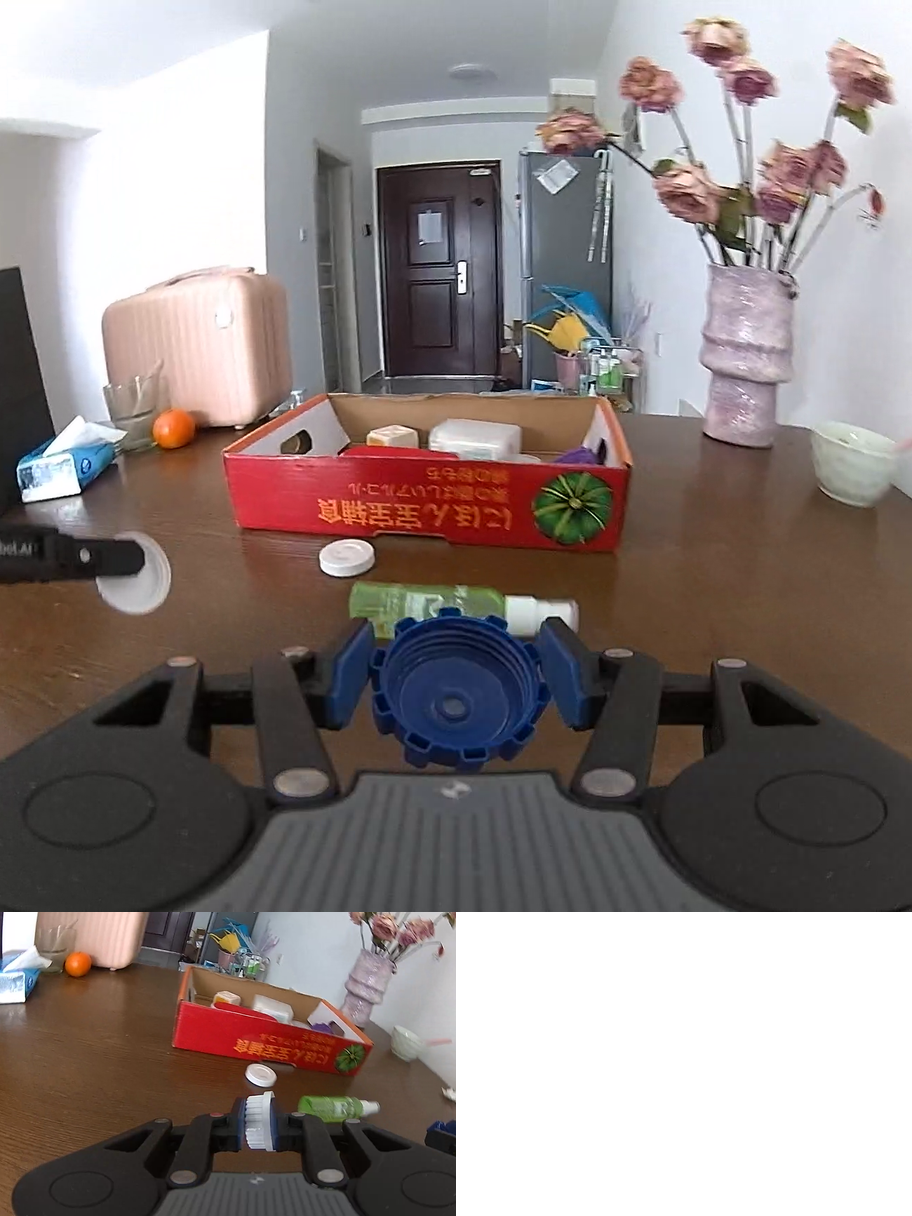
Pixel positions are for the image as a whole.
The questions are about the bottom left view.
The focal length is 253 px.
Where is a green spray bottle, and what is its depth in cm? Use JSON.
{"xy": [334, 1107], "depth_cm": 28.8}
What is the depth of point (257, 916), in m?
2.959
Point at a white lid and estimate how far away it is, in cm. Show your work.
Pixel: (260, 1075)
Edges: (246, 1069), (276, 1081)
Size in pixels = √((276 - 246)² + (1081 - 1069)²) = 32 px
Actual size ≈ 4.3 cm
Depth = focal length × actual size / size in pixels = 253 × 4.3 / 32 = 34.0 cm
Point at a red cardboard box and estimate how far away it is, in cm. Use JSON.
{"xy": [270, 1042], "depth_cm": 36.8}
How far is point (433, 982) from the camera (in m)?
0.698
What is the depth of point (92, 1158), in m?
0.058
